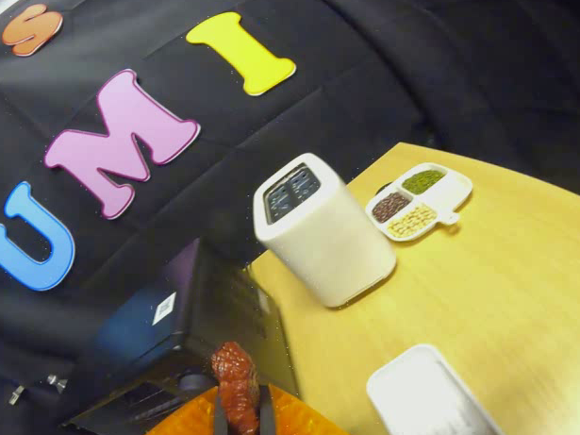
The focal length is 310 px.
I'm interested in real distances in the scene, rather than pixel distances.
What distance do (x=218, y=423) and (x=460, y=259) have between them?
1.110 ft

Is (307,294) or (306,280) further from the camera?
(307,294)

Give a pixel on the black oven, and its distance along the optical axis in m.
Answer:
(178, 336), 0.217 m

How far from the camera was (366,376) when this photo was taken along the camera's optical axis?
0.280 meters

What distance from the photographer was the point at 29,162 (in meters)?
0.620

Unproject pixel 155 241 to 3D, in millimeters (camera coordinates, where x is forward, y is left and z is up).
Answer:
(768, 358, -65)

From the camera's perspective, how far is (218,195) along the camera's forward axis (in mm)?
780

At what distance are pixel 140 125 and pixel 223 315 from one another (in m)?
0.629

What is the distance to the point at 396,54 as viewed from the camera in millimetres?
739

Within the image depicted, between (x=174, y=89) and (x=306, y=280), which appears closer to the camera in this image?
(x=306, y=280)

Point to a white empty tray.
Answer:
(436, 414)

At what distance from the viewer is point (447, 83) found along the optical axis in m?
0.721

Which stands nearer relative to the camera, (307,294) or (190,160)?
(307,294)

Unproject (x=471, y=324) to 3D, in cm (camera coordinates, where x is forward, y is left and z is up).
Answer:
(25.4, -18.7, -11.0)

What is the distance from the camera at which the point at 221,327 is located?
272 mm

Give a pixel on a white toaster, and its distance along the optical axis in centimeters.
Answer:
(323, 230), 34.4 centimeters

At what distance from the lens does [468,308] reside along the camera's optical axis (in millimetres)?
271

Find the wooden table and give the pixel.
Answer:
[551,308]

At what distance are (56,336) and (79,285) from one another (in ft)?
0.919

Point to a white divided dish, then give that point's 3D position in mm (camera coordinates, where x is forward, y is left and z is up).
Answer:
(421,201), at (450, -203, 34)

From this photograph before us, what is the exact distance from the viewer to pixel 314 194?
345 mm

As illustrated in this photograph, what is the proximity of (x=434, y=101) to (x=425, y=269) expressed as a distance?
0.704 meters
